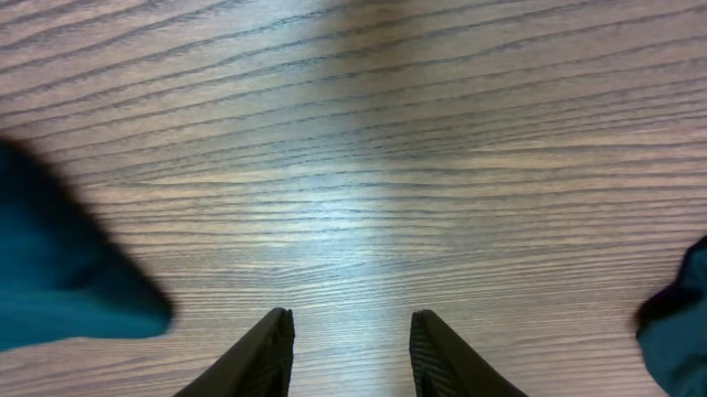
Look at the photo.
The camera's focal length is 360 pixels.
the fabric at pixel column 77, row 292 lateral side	Left
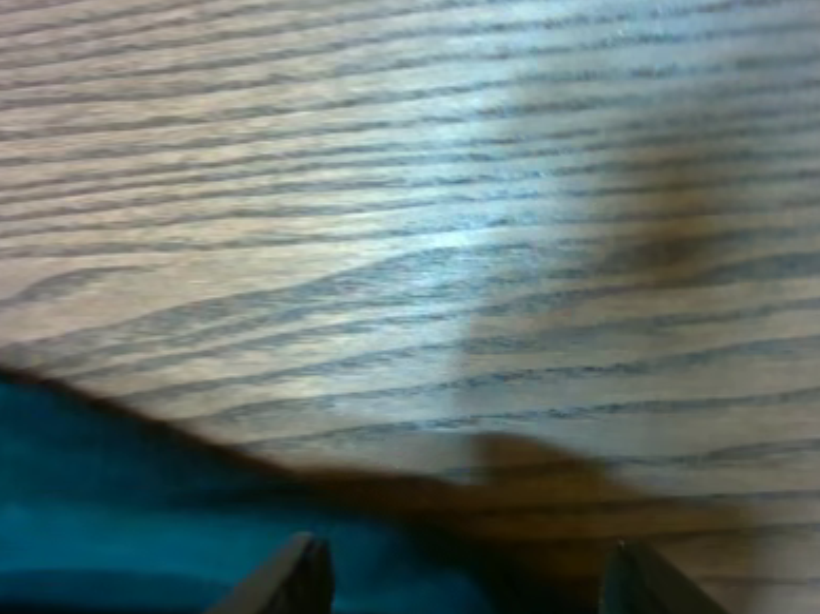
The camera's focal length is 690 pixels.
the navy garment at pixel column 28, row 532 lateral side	Left
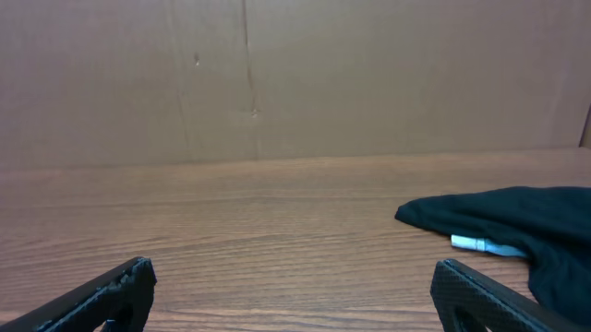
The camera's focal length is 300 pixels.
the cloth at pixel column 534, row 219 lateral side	Right
